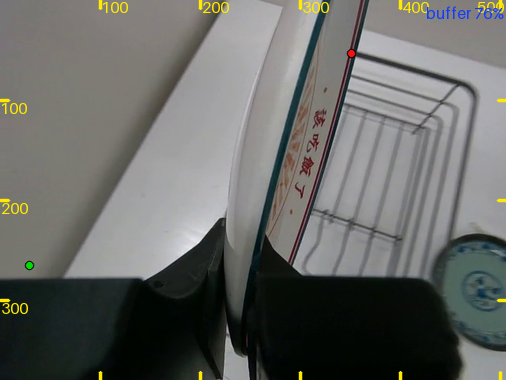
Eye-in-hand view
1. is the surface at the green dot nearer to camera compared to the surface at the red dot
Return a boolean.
false
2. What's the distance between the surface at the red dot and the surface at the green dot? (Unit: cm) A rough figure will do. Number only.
48
